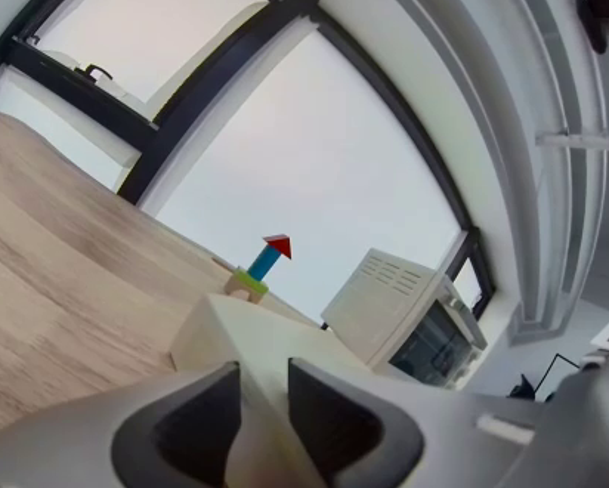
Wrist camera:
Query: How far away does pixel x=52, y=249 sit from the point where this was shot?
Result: 11.1 cm
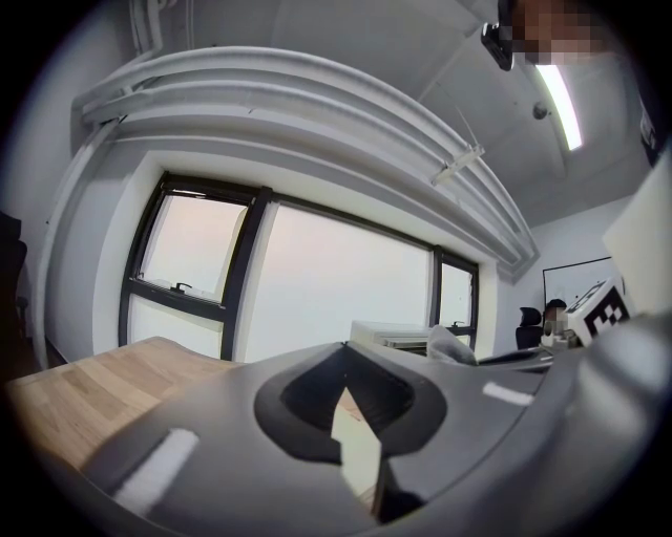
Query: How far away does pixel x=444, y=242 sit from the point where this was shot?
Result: 140.3 cm
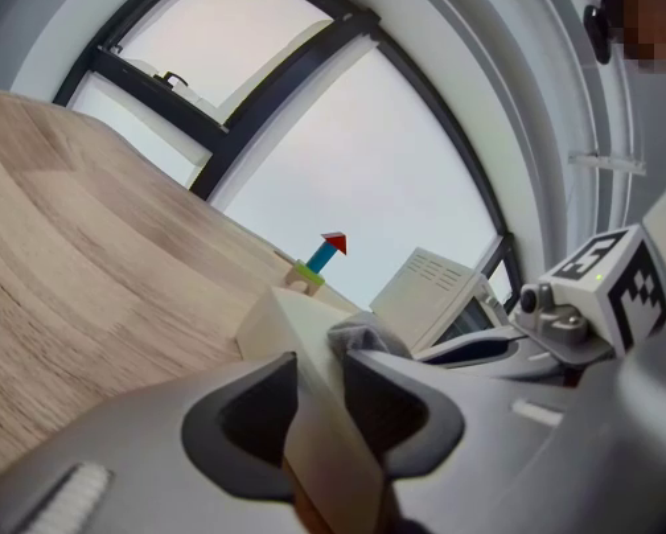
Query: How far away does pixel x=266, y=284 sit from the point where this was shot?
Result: 28.5 cm
